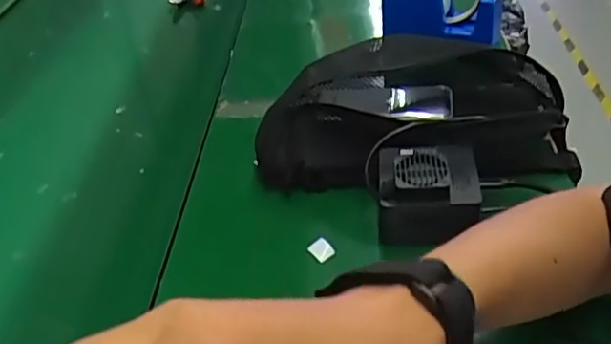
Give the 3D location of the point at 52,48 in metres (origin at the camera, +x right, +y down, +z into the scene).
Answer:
(-0.366, -0.178, 0.840)

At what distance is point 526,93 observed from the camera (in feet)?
1.949

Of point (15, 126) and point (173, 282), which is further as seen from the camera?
point (15, 126)

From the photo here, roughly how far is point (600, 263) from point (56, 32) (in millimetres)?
828

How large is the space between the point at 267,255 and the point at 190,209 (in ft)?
0.261

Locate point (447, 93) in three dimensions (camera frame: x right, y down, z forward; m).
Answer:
(0.136, -0.075, 0.557)

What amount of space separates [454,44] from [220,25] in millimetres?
426

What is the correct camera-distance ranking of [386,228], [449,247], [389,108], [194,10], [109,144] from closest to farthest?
[449,247], [386,228], [389,108], [109,144], [194,10]

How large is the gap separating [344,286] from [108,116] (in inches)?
19.62

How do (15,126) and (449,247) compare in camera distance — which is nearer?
(449,247)

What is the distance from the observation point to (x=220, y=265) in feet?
1.586

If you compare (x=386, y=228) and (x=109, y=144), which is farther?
(x=109, y=144)

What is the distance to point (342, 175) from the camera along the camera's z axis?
0.527 metres

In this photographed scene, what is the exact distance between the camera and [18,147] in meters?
0.650

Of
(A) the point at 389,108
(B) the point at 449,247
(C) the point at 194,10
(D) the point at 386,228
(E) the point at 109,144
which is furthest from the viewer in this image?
(C) the point at 194,10

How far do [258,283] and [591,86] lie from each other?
6.261 feet

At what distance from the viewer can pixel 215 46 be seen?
83.0 cm

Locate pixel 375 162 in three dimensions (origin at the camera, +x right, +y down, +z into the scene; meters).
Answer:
(0.060, -0.008, 0.494)

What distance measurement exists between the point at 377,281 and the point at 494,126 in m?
0.280

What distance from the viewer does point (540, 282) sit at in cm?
31.4

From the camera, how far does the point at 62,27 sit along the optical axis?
90.4 cm

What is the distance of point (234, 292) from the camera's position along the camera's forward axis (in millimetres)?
487

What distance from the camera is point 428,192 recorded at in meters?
0.439
